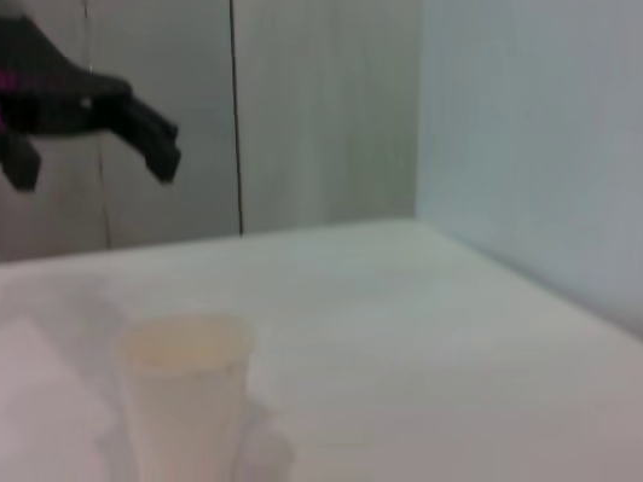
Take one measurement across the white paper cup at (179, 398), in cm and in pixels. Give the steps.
Actual span: about 6.3 cm
Edges: (123, 398), (245, 398)
Span in pixels = 245 - 123 = 122 px
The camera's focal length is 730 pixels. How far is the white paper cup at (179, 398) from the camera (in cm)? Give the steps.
Depth = focal length * actual span / span in pixels = 730 * 6.3 / 122 = 37.7 cm
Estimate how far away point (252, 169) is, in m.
1.908
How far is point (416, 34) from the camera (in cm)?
119.8
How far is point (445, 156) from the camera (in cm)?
87.0
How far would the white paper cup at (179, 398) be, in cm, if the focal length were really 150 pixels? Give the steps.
Depth = focal length * actual span / span in pixels = 150 * 6.3 / 122 = 7.7 cm
